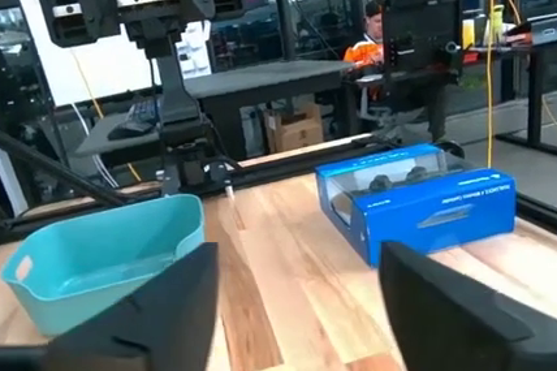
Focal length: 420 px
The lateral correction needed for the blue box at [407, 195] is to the right.
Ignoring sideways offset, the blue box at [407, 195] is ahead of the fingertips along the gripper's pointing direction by 31.3 cm.
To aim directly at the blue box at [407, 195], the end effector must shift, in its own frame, down.
